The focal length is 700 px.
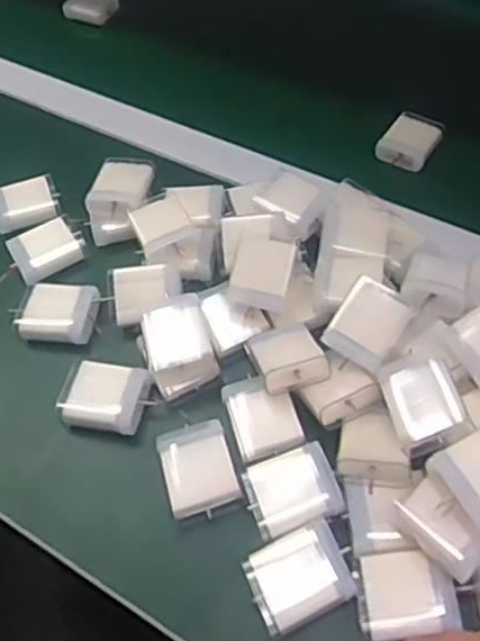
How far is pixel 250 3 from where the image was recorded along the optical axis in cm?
84.2

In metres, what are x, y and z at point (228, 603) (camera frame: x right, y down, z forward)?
(-0.005, 0.150, 0.410)

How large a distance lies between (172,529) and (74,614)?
12.2cm

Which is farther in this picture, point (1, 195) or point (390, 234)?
point (1, 195)

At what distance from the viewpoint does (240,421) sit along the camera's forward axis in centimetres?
45.4

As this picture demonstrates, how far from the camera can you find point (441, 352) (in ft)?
1.403

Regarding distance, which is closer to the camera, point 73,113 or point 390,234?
point 390,234

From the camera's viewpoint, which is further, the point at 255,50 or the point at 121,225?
the point at 255,50

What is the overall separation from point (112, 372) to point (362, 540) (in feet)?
0.613

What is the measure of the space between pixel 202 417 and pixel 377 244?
17.1cm

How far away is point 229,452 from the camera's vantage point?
441 millimetres

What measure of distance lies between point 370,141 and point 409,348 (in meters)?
0.227

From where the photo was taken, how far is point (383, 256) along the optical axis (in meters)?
0.491

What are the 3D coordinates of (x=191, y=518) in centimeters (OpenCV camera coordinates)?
(-2.7, 11.2, 43.0)

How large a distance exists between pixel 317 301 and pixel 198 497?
0.146 meters

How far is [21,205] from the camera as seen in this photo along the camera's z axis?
0.565 m

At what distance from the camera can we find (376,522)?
410 millimetres

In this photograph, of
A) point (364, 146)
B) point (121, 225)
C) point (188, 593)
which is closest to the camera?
point (188, 593)

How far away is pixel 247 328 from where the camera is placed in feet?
1.615

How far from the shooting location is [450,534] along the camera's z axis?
1.271 ft

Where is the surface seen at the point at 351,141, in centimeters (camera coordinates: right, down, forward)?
(9.9, -15.9, 59.8)

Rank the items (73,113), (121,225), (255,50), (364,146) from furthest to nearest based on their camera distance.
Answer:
(255,50)
(73,113)
(364,146)
(121,225)

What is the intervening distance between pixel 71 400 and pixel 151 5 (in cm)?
62.4
